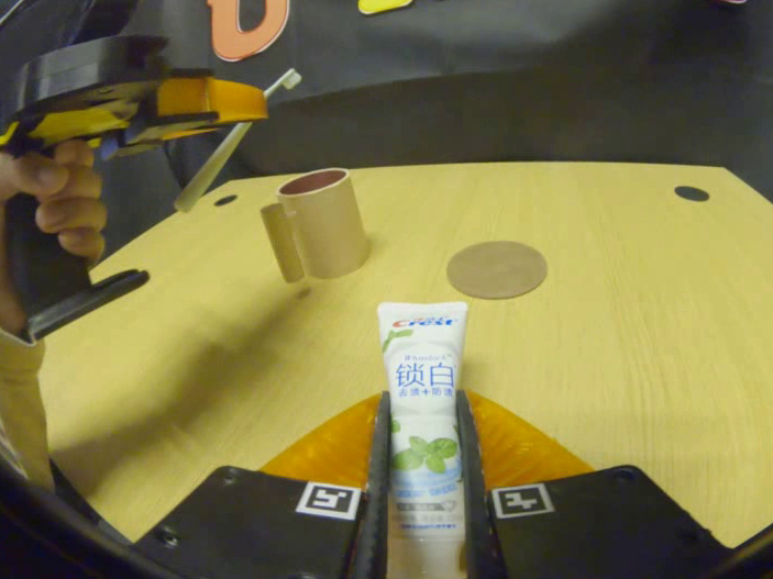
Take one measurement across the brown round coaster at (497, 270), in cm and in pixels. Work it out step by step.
Physical size: about 9.3 cm
Edges: (446, 270), (547, 270)
Size in pixels = 547 - 446 = 101 px
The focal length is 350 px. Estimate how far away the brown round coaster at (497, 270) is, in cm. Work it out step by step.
Distance = focal length * physical size / size in pixels = 350 * 9.3 / 101 = 32.2 cm
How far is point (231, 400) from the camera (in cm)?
21.1
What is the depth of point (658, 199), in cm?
39.7
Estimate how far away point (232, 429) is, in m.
0.19
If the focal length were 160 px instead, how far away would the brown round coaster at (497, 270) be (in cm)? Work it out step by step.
Distance = focal length * physical size / size in pixels = 160 * 9.3 / 101 = 14.7 cm
